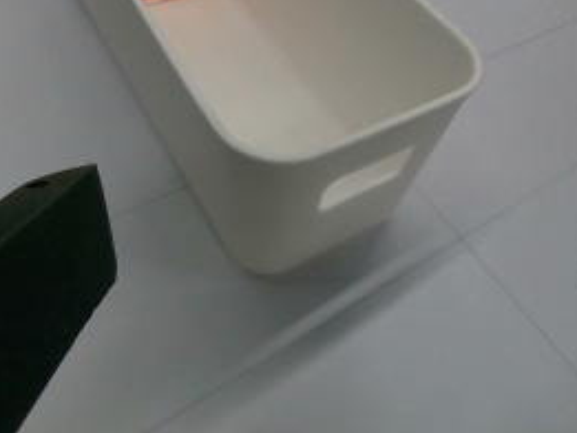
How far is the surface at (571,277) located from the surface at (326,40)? approximately 16.9 cm
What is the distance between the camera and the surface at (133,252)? approximately 21.8 cm
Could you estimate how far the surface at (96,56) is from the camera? approximately 28.0 cm
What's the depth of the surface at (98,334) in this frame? approximately 19.7 cm
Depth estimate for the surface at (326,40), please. approximately 24.1 cm
